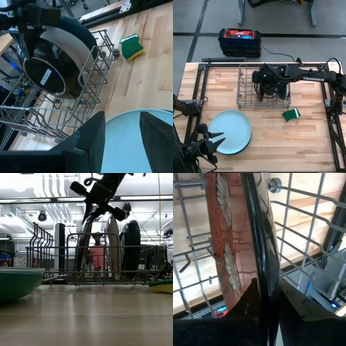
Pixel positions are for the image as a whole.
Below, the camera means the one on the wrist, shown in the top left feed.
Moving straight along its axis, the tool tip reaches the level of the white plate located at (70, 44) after 33.3 centimetres.
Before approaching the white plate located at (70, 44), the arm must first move 11.0 centimetres to the left and 2.5 centimetres up.
